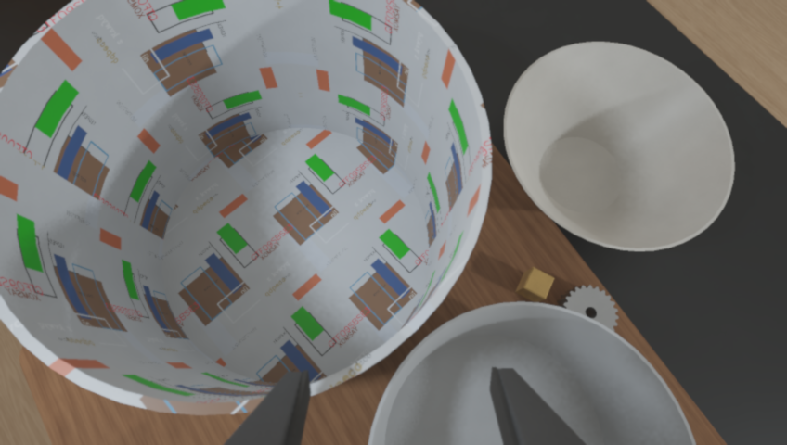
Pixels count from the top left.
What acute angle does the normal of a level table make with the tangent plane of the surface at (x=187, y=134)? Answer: ~1°
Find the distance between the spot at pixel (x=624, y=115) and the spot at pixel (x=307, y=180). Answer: ~0.266 m
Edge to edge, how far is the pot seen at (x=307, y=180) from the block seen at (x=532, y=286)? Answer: ~0.066 m
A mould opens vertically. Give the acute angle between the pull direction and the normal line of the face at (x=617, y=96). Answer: ~53°
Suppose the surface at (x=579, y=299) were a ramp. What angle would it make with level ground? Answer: ~0°
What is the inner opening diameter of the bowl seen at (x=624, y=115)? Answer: ~0.163 m
